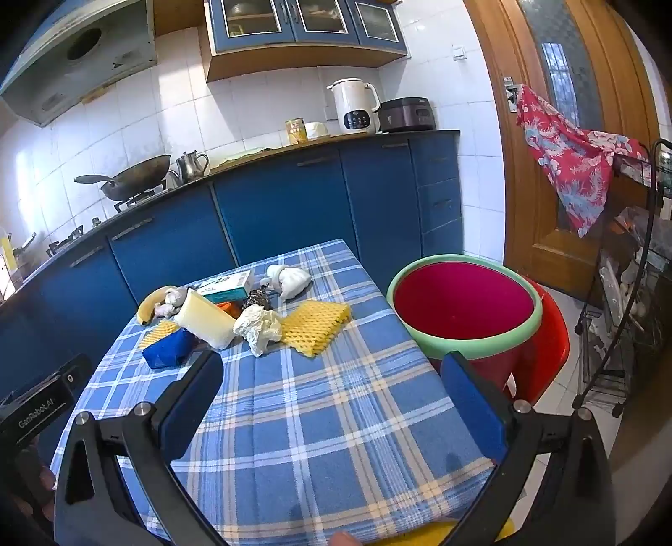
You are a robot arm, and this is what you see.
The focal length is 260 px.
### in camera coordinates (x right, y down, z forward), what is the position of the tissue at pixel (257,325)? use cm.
[-9.0, 5.5, 29.1]

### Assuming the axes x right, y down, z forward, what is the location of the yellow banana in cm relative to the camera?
[-40.4, 7.2, 44.3]

